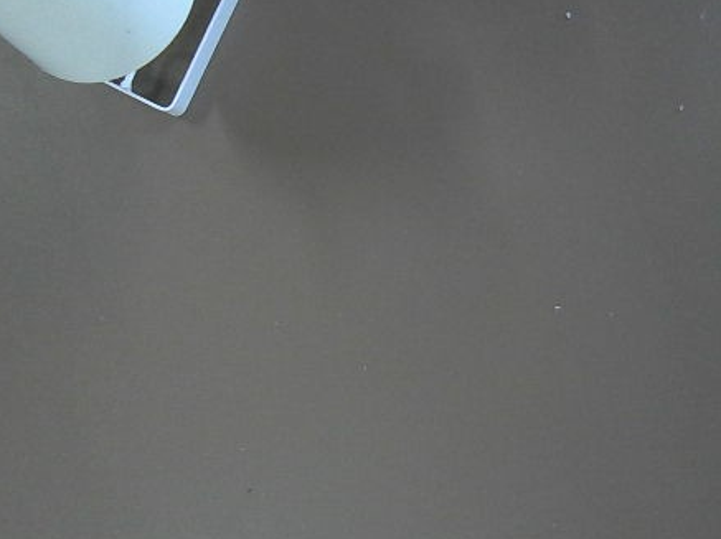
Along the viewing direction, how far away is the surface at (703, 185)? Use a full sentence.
The depth of the surface at (703, 185) is 337 mm.
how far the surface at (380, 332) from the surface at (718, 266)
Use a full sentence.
A string stretched from the surface at (380, 332) to the surface at (718, 266) would measure 157 mm.
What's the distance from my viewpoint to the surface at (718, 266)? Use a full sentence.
In this image, the depth of the surface at (718, 266) is roughly 337 mm.
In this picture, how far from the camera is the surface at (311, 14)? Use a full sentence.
The camera is separated from the surface at (311, 14) by 362 mm.
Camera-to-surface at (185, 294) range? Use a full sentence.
Measured from the camera, the surface at (185, 294) is 374 mm away.
